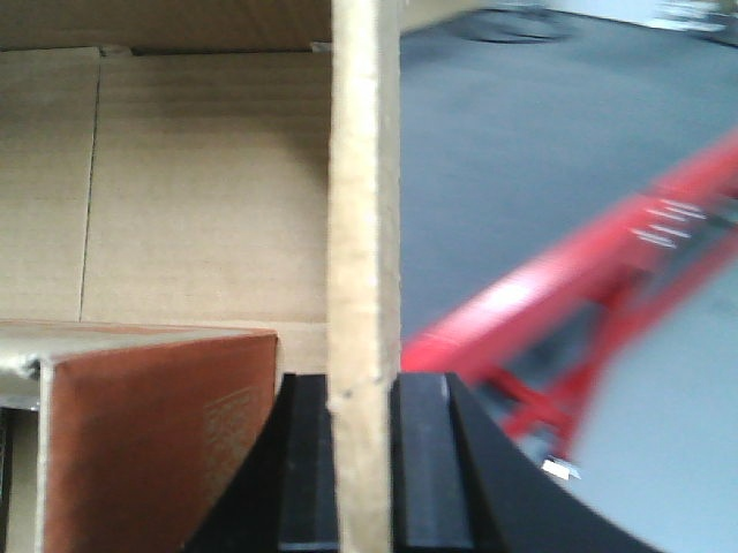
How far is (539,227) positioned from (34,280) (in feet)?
2.049

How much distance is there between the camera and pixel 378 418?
8.0 centimetres

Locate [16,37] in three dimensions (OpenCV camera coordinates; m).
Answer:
(-0.170, -0.107, 0.276)

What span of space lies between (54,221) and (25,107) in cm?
6.3

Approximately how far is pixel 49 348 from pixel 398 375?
6.4 cm

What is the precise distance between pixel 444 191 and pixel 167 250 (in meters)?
0.631

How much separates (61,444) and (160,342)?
1.16 inches

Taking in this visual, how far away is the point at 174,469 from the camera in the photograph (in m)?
0.136

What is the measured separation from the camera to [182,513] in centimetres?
14.4

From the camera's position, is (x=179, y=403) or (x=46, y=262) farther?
(x=46, y=262)

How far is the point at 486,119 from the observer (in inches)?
40.48

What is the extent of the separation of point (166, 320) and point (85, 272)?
6.3cm

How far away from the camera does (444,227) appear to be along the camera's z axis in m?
0.771

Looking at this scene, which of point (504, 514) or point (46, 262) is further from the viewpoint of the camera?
point (46, 262)

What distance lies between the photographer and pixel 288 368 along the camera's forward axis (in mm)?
265

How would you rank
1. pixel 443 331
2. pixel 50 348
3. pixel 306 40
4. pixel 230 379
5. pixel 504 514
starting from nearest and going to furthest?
pixel 504 514
pixel 50 348
pixel 230 379
pixel 306 40
pixel 443 331

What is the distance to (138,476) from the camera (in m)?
0.115

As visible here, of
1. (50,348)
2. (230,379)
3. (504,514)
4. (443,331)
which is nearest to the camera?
(504,514)

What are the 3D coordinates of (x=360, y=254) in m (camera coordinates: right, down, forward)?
(-0.001, -0.001, 0.084)

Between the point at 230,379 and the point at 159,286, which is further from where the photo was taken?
the point at 159,286

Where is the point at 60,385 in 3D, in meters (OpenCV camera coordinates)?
(-0.051, 0.021, 0.095)

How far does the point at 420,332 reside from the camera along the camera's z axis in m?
0.575

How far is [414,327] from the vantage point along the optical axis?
23.01 inches
